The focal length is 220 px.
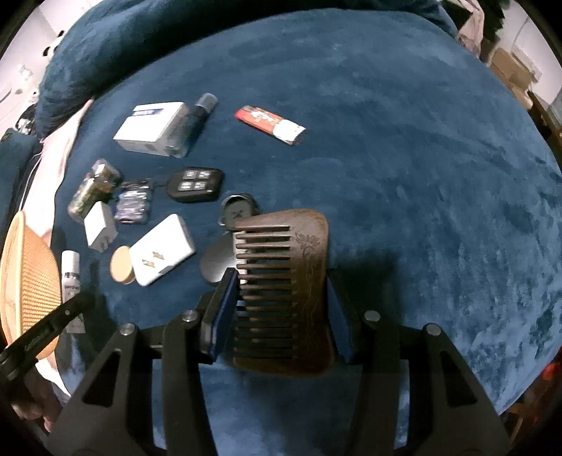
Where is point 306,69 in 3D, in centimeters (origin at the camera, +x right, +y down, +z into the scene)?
(3.8, -20.8, 23.6)

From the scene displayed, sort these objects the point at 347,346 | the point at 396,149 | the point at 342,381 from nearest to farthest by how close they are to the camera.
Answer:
the point at 347,346, the point at 342,381, the point at 396,149

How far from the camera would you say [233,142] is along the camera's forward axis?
0.210m

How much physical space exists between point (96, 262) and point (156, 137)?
17.3 cm

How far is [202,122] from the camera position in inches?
8.98

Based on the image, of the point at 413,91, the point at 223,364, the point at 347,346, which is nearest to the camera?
the point at 347,346

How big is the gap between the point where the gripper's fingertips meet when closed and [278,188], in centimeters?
8.2

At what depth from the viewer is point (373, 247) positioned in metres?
0.145

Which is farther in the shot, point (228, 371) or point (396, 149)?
point (396, 149)

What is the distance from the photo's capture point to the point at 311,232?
0.116 meters

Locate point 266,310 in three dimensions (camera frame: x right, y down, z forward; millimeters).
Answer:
(-6, 47, 109)

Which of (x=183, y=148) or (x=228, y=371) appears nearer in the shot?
(x=228, y=371)

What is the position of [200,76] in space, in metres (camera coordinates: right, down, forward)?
(-0.131, -0.249, 0.285)

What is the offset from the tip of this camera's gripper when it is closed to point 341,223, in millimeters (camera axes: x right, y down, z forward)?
(46, -37, 27)

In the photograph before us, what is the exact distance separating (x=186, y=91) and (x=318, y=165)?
0.851 ft

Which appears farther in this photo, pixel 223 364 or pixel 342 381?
pixel 223 364

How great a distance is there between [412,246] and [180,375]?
159 millimetres

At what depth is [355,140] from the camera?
0.178 metres

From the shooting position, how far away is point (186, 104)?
0.258 meters

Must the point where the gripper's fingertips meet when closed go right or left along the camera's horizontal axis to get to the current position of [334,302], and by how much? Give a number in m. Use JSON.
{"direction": "right", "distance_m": 0.025}

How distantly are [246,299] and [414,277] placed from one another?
0.117 m

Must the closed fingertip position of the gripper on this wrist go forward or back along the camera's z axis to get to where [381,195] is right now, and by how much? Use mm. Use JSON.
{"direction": "forward", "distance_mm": 26}

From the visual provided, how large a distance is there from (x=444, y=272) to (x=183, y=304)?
0.689 feet

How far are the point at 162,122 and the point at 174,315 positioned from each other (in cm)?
20.9

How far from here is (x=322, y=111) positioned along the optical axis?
0.656ft

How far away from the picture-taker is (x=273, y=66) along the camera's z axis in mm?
252

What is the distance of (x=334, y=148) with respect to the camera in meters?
0.180
